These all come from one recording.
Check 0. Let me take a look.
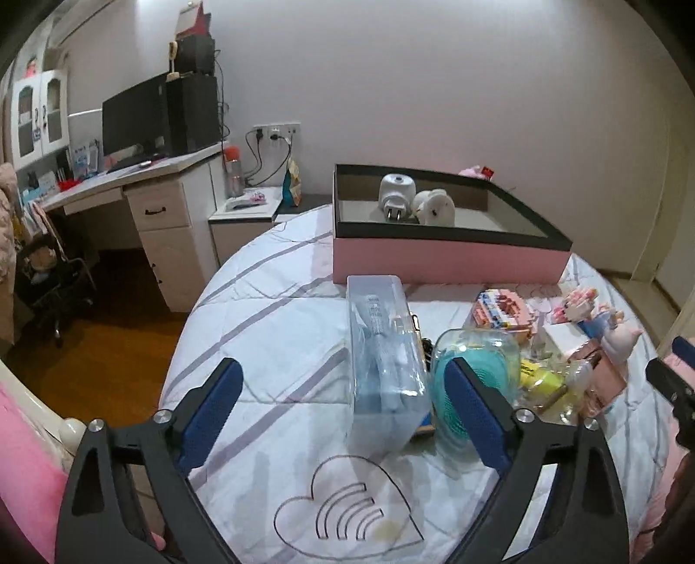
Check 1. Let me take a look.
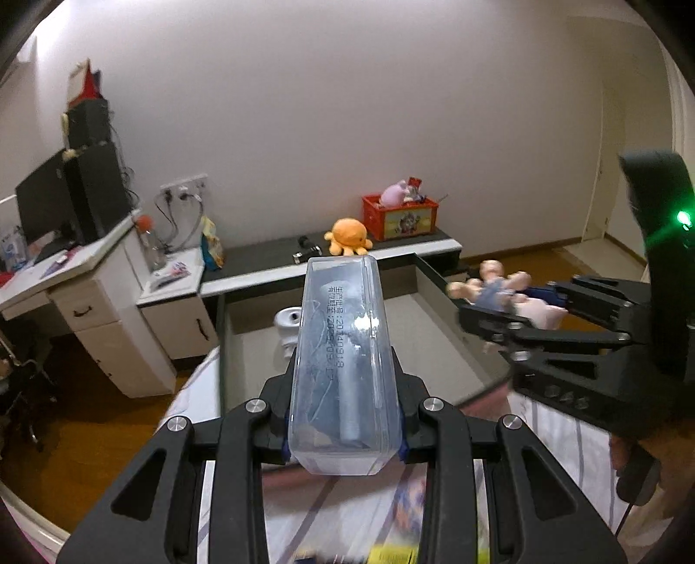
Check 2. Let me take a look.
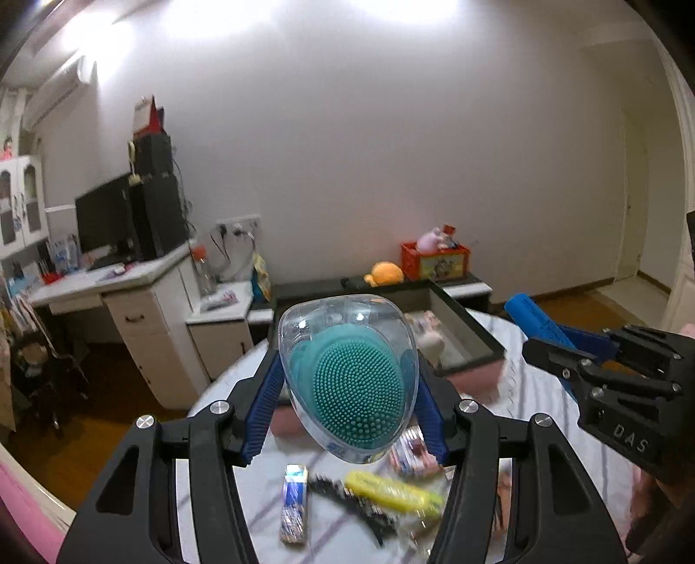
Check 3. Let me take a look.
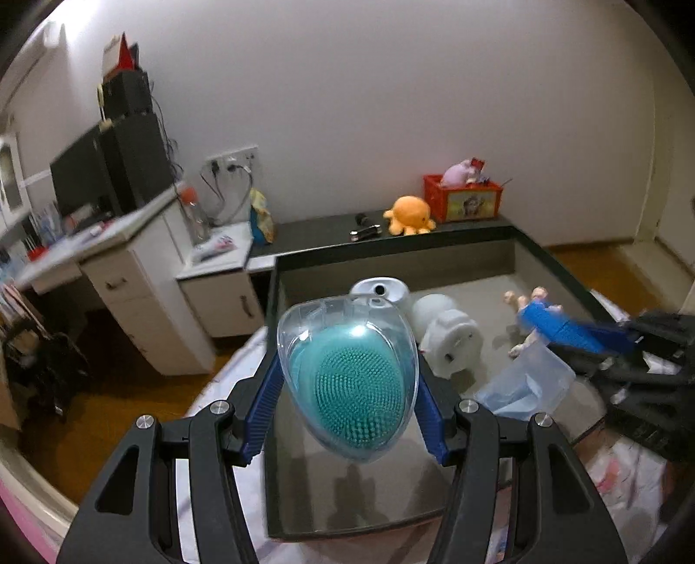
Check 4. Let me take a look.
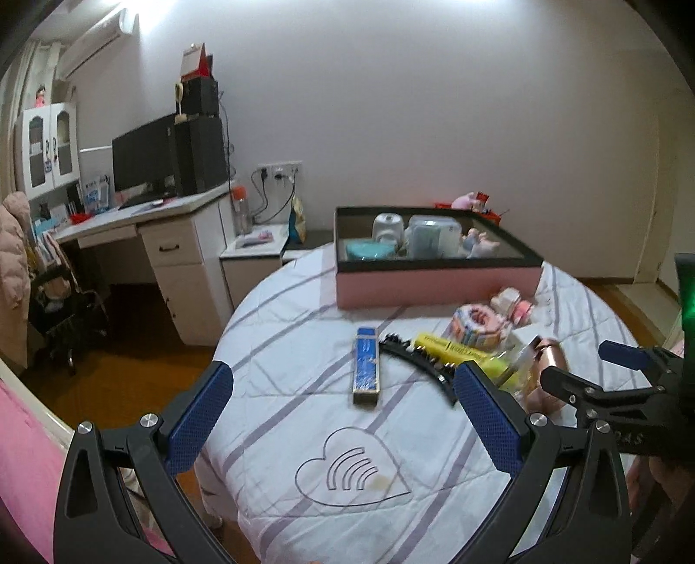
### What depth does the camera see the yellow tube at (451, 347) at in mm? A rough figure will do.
223

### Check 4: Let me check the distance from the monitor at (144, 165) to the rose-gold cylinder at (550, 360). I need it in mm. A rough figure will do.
1737

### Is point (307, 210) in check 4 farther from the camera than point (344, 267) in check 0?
Yes

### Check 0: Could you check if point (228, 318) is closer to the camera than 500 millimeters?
Yes

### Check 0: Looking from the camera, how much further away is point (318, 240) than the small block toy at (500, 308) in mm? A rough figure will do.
111

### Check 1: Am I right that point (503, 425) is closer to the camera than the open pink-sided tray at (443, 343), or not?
Yes

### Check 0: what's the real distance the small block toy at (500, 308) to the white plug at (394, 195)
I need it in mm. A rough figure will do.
207

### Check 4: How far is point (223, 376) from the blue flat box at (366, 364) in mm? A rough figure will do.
137

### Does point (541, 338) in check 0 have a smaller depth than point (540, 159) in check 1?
Yes

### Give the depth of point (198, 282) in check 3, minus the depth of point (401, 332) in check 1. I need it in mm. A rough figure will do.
588

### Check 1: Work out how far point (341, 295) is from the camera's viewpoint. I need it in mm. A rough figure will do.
109

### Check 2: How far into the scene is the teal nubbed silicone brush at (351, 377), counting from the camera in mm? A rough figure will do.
94

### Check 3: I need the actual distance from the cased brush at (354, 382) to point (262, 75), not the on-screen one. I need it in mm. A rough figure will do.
1195

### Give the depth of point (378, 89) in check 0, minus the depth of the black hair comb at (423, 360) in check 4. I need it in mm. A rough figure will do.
814

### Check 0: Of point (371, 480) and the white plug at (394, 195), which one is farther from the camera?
white plug at (394, 195)

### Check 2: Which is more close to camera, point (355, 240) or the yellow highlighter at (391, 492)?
yellow highlighter at (391, 492)

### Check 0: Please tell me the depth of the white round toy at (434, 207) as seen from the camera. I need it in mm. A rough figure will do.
301

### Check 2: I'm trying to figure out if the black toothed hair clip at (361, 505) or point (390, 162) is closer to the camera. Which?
black toothed hair clip at (361, 505)

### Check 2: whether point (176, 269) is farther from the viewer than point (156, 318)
Yes

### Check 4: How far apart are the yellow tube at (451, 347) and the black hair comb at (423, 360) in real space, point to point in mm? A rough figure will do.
32

